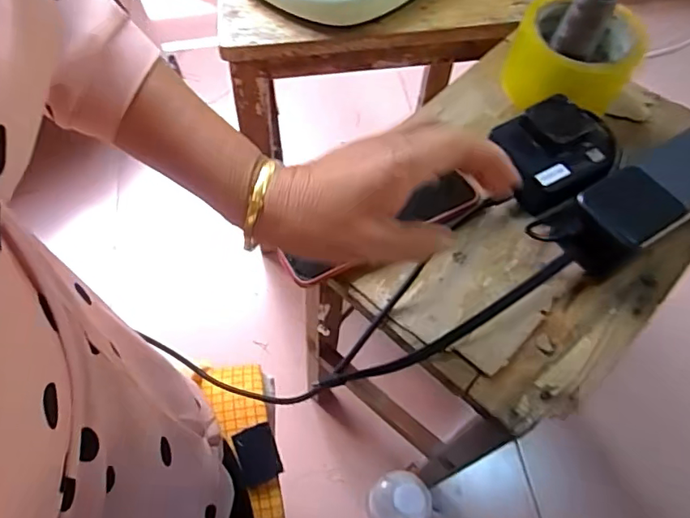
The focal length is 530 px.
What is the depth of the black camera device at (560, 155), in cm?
41.2
